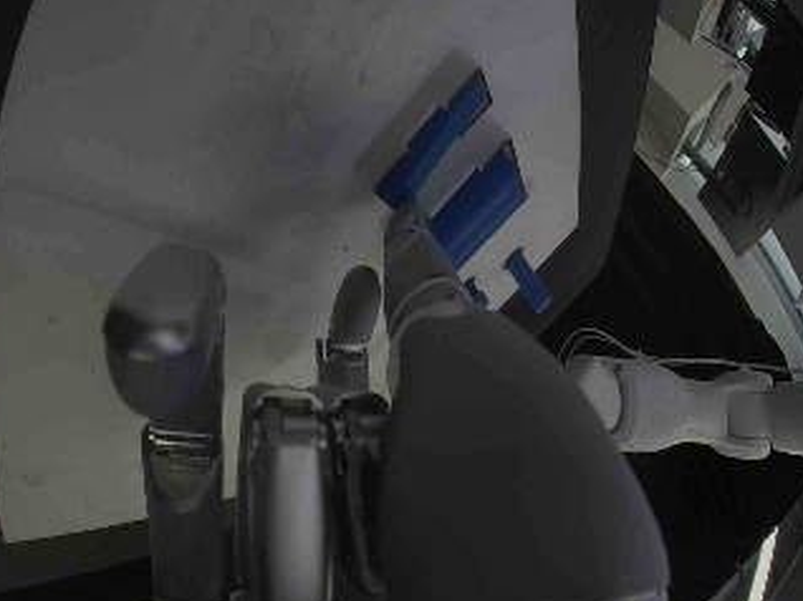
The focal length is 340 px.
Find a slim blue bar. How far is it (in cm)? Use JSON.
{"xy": [425, 150], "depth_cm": 12.3}
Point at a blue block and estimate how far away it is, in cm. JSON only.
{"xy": [518, 266], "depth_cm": 25.3}
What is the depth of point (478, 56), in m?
0.115
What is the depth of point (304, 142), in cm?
10.4
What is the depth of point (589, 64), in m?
0.153
